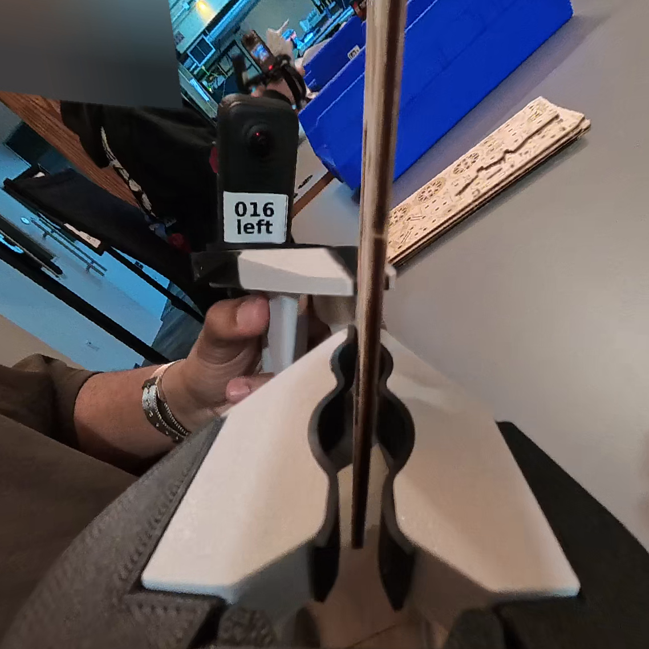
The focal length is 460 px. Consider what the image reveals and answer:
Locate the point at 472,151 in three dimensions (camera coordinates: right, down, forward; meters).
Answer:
(0.129, -0.145, 0.398)

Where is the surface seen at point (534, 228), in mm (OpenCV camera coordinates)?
(133, -58, 282)

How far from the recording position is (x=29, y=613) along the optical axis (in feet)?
0.198

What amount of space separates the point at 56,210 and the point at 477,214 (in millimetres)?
954

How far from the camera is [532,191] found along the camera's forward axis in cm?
31.3

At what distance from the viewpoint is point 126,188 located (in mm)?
1839

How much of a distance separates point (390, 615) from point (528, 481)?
0.132m

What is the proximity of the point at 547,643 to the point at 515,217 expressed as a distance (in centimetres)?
29.5

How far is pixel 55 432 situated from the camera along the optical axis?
1.204ft

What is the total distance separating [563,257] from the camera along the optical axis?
24.5cm

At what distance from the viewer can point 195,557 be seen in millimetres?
66

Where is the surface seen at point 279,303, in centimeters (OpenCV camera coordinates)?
(-1.7, -0.8, 19.8)

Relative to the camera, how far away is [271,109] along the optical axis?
269mm

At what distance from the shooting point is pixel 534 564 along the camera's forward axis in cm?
6.1

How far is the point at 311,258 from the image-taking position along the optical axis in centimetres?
17.6
